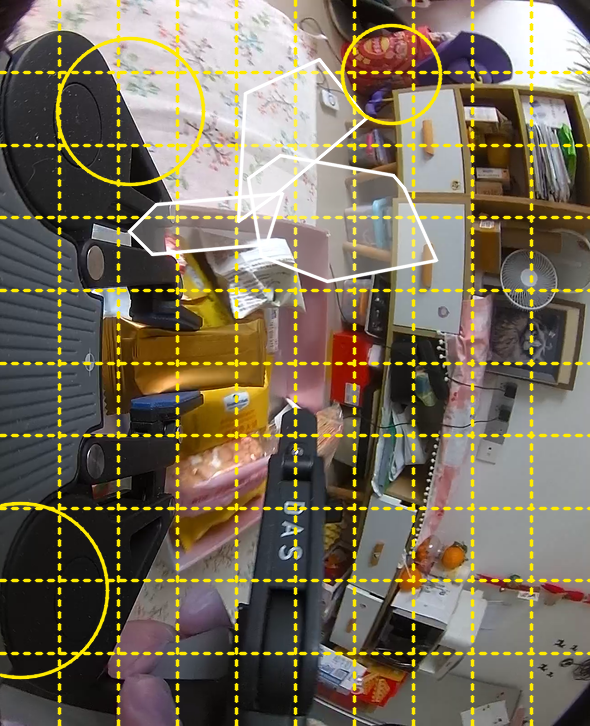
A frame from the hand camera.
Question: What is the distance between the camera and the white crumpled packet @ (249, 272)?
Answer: 22 centimetres, roughly.

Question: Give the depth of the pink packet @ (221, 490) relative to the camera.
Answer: The camera is 20 centimetres from the pink packet @ (221, 490).

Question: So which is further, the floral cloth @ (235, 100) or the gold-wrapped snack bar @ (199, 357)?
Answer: That's the floral cloth.

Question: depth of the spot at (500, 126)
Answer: I'd estimate 64 centimetres.

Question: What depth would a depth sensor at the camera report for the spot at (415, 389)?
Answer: I'd estimate 89 centimetres.

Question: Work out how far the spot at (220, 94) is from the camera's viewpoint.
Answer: 21 centimetres or so.

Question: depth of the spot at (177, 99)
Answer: Depth: 19 centimetres.

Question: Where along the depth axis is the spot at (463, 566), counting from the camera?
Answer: I'd say 105 centimetres.

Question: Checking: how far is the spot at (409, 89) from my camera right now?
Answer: About 71 centimetres from the camera.

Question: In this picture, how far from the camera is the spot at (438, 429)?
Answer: That's 97 centimetres.

